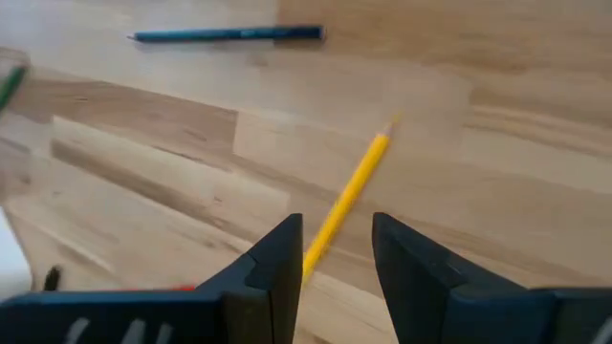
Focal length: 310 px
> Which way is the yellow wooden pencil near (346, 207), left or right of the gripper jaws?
Right.
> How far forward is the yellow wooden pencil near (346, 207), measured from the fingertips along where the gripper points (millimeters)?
72 millimeters.
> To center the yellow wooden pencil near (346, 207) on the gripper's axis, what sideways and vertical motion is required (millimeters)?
Right: 10 millimeters, down: 30 millimeters.
